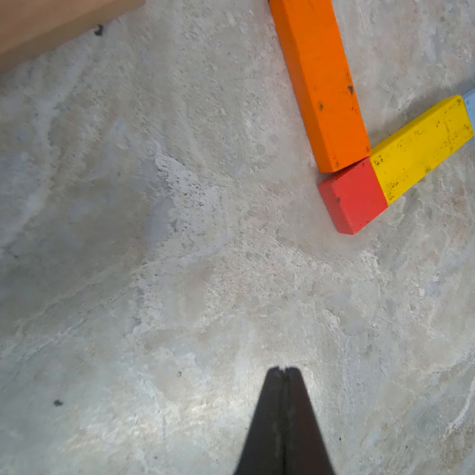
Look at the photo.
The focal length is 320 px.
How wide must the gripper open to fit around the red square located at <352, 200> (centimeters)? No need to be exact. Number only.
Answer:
3
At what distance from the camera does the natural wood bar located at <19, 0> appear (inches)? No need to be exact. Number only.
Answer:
4
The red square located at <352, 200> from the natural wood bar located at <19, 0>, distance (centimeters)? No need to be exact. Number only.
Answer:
16
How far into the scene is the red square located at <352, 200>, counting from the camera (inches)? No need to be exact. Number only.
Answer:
7
